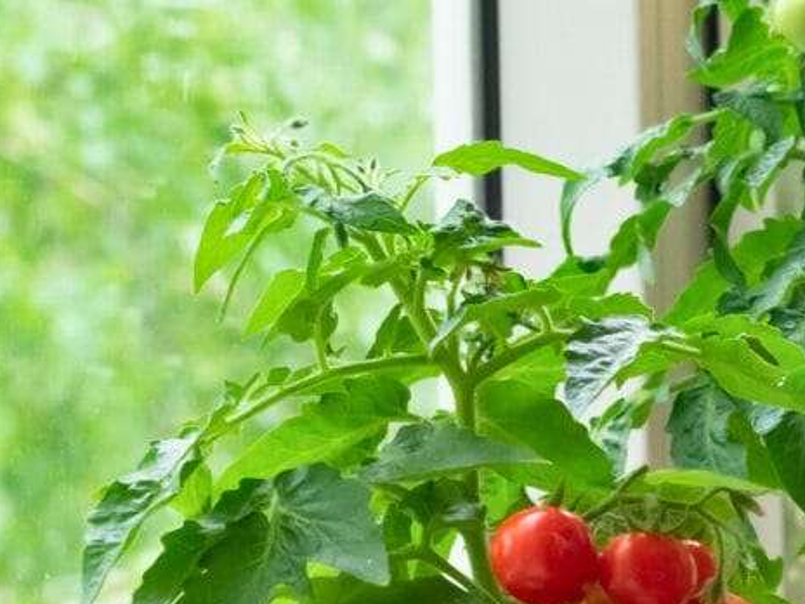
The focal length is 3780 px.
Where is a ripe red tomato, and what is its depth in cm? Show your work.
Location: (543, 556)
Endpoints: (490, 538), (599, 573)
Size in the image = sqrt((599 - 490)^2 + (573 - 538)^2) = 114 px
Actual size: about 3.6 cm
Distance from the camera = focal length * actual size / size in the image = 3780 * 3.6 / 114 = 119.4 cm
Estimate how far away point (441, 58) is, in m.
1.705
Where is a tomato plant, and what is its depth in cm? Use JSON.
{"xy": [425, 521], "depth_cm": 123.5}
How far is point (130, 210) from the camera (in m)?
1.522
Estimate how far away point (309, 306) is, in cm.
123.0
